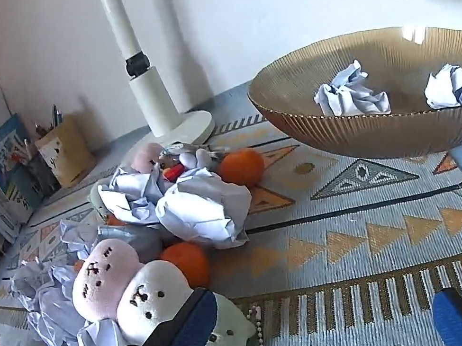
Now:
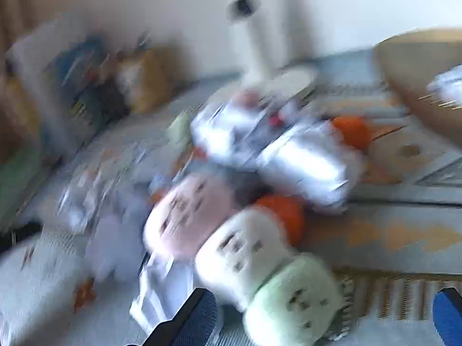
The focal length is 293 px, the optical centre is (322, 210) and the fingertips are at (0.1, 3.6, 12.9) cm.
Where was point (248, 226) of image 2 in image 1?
[149, 278]
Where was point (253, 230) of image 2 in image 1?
[154, 281]
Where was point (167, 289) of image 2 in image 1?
[100, 345]
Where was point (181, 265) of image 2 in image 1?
[108, 322]
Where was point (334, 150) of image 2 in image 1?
[214, 191]
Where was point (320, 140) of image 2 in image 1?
[200, 184]
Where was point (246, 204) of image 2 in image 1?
[156, 255]
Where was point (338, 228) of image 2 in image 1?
[241, 260]
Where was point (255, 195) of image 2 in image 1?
[165, 244]
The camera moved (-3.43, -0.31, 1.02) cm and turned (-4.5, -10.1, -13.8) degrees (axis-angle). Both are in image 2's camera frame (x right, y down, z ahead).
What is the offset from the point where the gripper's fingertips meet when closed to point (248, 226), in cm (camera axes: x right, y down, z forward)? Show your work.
Match in image 1: (149, 278)
Lens distortion: too large to triangulate
Estimated depth ≈ 13.5 cm
Right of the camera = (x - centre x) · depth / focal length = (248 - 322) · 13.5 / 293 = -3.4 cm
Down from the camera = (y - centre y) · depth / focal length = (226 - 210) · 13.5 / 293 = 0.7 cm
From the fingertips = (right, down, depth) - fingertips = (-3.4, 0.7, 13.5) - (0.1, 3.6, 12.9) = (-3.5, -2.9, 0.6) cm
Would the fingertips close on that exact spot? no
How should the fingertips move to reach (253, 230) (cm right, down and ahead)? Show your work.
Match in image 1: (154, 281)
Lens distortion: too large to triangulate
Estimated depth ≈ 13.4 cm
Right of the camera = (x - centre x) · depth / focal length = (253 - 322) · 13.4 / 293 = -3.2 cm
Down from the camera = (y - centre y) · depth / focal length = (230 - 210) · 13.4 / 293 = 0.9 cm
From the fingertips = (right, down, depth) - fingertips = (-3.2, 0.9, 13.4) - (0.1, 3.6, 12.9) = (-3.3, -2.7, 0.5) cm
Would the fingertips close on that exact spot? no
